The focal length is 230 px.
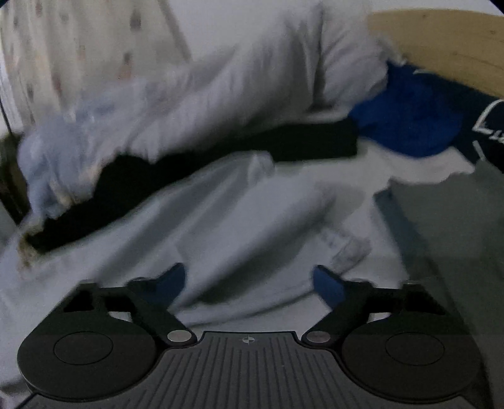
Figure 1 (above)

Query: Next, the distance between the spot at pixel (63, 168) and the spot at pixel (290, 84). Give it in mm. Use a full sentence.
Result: As the crow flies, the spot at pixel (63, 168) to the spot at pixel (290, 84) is 722 mm.
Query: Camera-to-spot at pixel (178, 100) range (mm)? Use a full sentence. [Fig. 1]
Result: Relative to the camera, the spot at pixel (178, 100) sits at a depth of 607 mm.
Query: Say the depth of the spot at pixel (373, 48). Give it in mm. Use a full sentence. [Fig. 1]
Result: The camera sees the spot at pixel (373, 48) at a depth of 494 mm.
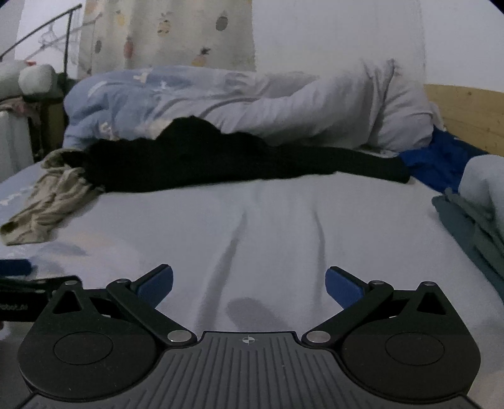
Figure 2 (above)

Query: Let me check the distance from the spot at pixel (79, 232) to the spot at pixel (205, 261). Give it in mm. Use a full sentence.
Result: Measured in 3D, the distance from the spot at pixel (79, 232) to the spot at pixel (205, 261) is 186 mm.
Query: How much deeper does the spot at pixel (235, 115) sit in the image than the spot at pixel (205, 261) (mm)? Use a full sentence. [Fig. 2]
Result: Measured from the camera, the spot at pixel (235, 115) sits behind the spot at pixel (205, 261) by 370 mm.
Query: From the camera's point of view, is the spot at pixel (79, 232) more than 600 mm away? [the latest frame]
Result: No.
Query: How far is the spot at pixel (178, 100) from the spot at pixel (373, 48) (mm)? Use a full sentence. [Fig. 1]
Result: From the spot at pixel (178, 100) to the spot at pixel (373, 48) it is 590 mm.
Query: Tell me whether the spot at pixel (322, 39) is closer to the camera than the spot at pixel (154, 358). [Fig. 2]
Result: No.
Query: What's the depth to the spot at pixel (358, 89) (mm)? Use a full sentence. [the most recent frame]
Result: The spot at pixel (358, 89) sits 621 mm from the camera.
